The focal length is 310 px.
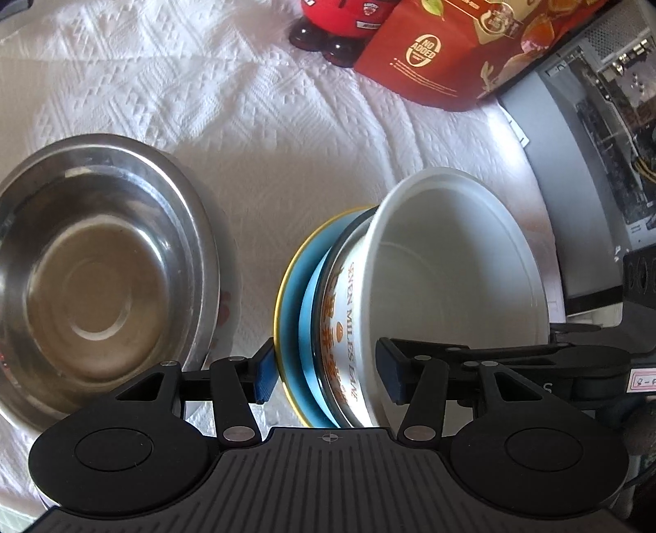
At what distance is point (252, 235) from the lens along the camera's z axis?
0.720 ft

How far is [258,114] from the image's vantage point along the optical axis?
24.6 centimetres

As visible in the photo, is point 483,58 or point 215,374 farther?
point 483,58

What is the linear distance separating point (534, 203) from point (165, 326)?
1.388ft

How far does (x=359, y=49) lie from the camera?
0.935ft

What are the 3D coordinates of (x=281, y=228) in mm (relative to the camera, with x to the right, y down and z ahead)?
(-38, -30, 229)

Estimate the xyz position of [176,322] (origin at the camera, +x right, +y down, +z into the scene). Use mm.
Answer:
(-96, 34, 171)

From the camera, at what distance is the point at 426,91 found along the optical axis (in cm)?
31.4

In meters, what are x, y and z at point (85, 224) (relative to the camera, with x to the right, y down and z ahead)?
(-0.168, -0.030, 0.158)

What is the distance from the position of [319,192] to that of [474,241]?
133mm

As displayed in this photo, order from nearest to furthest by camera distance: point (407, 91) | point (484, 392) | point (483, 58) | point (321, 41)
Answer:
point (484, 392) → point (483, 58) → point (321, 41) → point (407, 91)

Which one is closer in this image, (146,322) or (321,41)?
(146,322)

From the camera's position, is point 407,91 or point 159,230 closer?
point 159,230

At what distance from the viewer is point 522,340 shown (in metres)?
0.160

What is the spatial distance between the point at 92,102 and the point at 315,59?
0.244m

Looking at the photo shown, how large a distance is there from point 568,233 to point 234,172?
0.392m

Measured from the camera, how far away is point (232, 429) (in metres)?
0.061

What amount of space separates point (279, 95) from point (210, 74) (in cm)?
7.3

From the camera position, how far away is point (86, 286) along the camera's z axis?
15.8 centimetres

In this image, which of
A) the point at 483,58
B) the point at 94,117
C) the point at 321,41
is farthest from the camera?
the point at 321,41

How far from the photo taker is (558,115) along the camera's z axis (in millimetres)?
298

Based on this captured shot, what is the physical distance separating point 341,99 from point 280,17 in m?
0.146

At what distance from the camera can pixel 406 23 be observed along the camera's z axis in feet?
0.762
